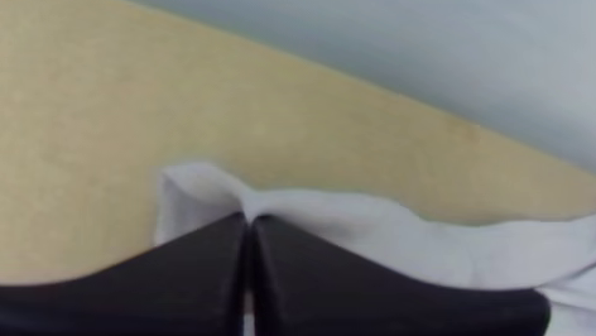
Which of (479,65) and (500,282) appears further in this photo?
(479,65)

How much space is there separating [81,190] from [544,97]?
0.447 metres

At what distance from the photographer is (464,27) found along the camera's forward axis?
33.9 centimetres

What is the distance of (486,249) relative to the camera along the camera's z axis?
13.23 inches

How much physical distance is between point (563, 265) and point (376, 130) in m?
0.243

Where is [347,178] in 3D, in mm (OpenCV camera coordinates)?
(36, 8, 313)

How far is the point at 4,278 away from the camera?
0.634 feet

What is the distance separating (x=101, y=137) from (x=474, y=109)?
1.206 feet

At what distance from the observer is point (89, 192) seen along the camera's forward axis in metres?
0.233

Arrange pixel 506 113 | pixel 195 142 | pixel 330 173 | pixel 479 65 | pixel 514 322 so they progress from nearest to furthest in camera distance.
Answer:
pixel 514 322 → pixel 195 142 → pixel 330 173 → pixel 479 65 → pixel 506 113

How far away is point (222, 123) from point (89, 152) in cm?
9.1

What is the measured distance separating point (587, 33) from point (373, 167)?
0.249m

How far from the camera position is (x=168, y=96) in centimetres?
27.8

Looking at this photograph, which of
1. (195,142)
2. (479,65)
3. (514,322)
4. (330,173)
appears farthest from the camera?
(479,65)

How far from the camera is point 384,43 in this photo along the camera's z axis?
0.359m

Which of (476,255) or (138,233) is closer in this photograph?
(138,233)

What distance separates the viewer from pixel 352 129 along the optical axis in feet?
1.090

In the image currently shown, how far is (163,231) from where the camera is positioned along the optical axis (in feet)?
0.797

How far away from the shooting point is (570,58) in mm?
364

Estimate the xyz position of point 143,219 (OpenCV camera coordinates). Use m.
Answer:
(-0.089, 0.031, 0.241)

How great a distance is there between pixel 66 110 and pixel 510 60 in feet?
1.236

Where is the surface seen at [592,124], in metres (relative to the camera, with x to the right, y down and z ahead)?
(0.378, -0.041, 0.462)
